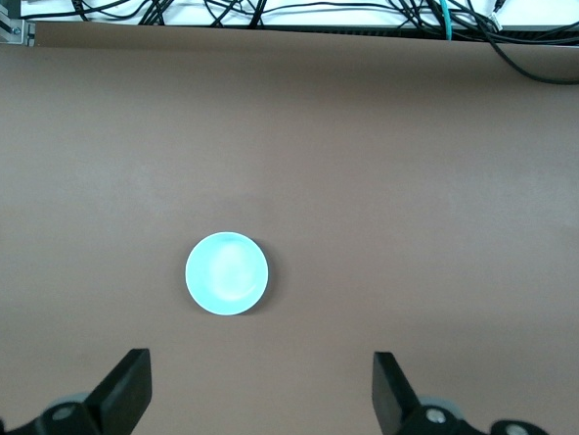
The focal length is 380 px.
The blue bowl at pixel <227, 271> from the spot at <278, 19>, distance in centimeters? -> Around 42 cm.
What distance separates the blue bowl at pixel <227, 271> from the camera in centimeters? -> I'd estimate 58 cm.
Please compute the straight-line distance between the spot at <417, 331> and the spot at <251, 363>. Give it in centimeters. -> They're about 26 cm apart.
From where this photo was taken, how far away is the spot at <171, 118> in centimeters? -> 61 cm, roughly.
Give the depth of the spot at <417, 331> relative to the camera. Give it in centimeters. -> 58 cm from the camera.
